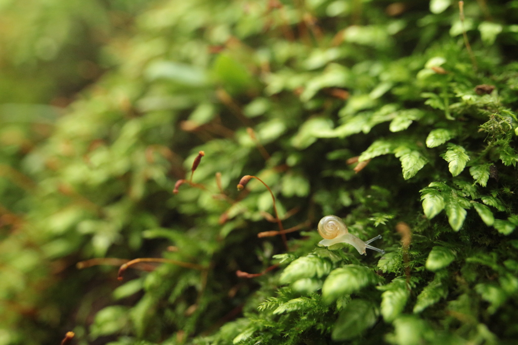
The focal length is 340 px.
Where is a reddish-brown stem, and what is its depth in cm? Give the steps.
Location: (159, 260)
Edge pixels: (120, 266), (204, 266)
Apparent span = 204 - 120 = 84 px
Real span ~ 1.0 cm
Depth = focal length * real span / apparent span = 340 * 1.0 / 84 = 4.0 cm
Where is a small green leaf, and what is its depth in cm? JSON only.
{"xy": [346, 281], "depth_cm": 2.8}
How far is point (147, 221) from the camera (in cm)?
5.4
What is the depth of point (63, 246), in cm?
5.6
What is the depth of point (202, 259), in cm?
4.6
